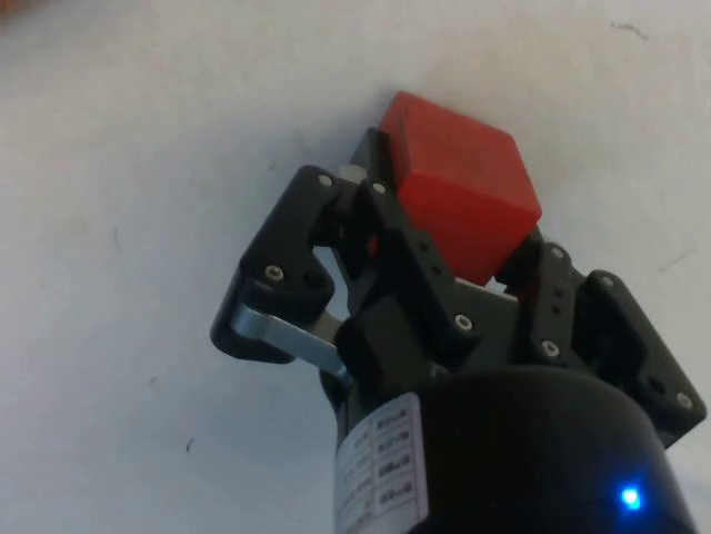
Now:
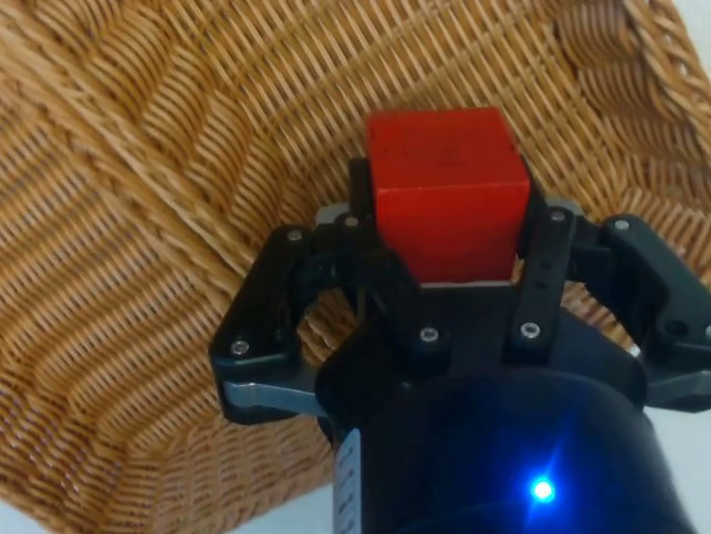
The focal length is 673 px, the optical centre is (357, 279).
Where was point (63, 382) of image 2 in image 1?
out of view
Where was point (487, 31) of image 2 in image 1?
out of view
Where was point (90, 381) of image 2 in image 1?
out of view
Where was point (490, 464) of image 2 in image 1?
on the gripper
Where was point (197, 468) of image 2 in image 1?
out of view
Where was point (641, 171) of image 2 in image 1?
out of view
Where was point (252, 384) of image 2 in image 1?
moved
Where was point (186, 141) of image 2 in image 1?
out of view
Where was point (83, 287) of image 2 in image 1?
out of view
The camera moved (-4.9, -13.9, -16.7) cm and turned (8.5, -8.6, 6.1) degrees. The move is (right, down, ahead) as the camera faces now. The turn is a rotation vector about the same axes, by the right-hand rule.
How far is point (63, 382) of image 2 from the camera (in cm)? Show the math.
Same point in image 1: out of view, so can't triangulate
Estimated depth ≈ 39.3 cm
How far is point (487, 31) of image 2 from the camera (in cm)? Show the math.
Same point in image 1: out of view, so can't triangulate
Estimated depth ≈ 28.5 cm
